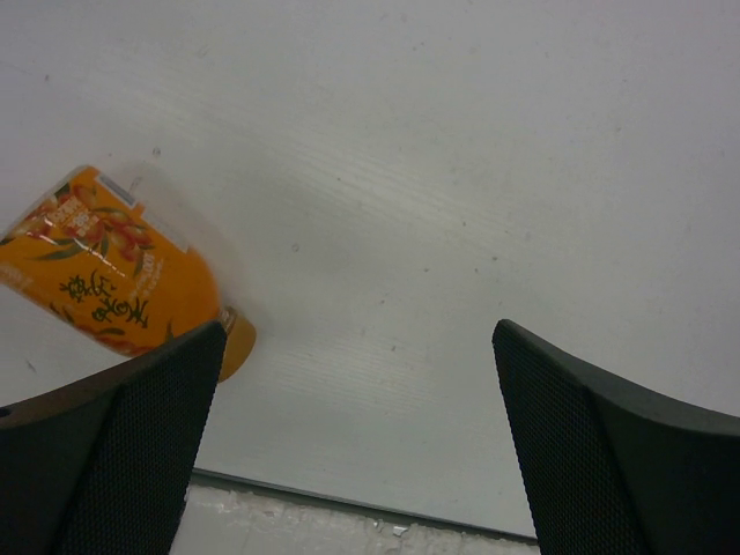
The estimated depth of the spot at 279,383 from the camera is 27.9 cm.
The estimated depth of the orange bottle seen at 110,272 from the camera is 18.8 cm.
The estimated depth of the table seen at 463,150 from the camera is 29.5 cm.
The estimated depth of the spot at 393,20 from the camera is 27.4 cm.
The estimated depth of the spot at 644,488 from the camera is 6.6 cm.
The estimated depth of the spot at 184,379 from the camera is 12.4 cm.
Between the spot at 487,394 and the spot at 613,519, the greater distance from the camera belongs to the spot at 487,394.
